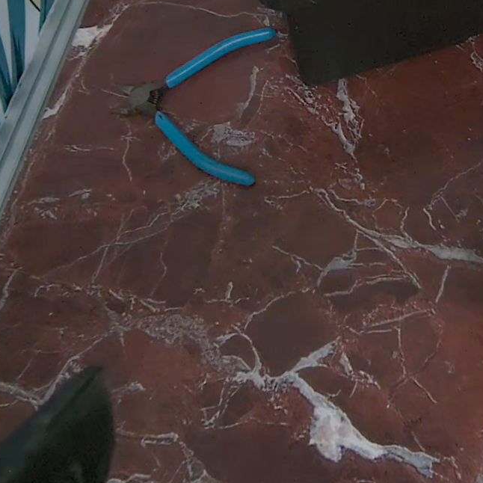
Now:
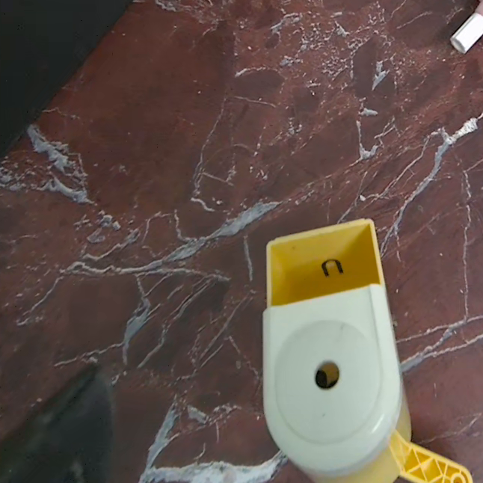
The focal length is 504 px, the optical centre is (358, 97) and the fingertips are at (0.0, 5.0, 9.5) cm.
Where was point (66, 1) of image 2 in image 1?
[431, 19]
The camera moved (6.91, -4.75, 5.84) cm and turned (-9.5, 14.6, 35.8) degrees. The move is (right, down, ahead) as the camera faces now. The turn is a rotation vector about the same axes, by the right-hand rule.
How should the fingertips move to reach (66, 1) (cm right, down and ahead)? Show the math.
Same point in image 1: (431, 19)
Lens distortion: small
Without the rotation = (431, 19) rotated by (9.5, -14.6, -35.8) degrees = (221, -55)
Shift in x = 221 - 66 = 155 px
Pixels from centre = 221 - 358 = -137 px
Depth = (focal length * move right - pixels from centre * move ahead) / shift = (504 * 6.91 - (-137) * 5.84) / 155 = (3482.64 - (-800.08)) / 155 = 4282.72 / 155 = 27.6 cm
Right of the camera: about -16.1 cm
Down from the camera: about -5.0 cm
Offset = (right, down, depth) - fingertips = (-16.1, -5.0, 27.6) - (0.0, 5.0, 9.5) = (-16.1, -10.0, 18.1) cm
Between the fingers? no
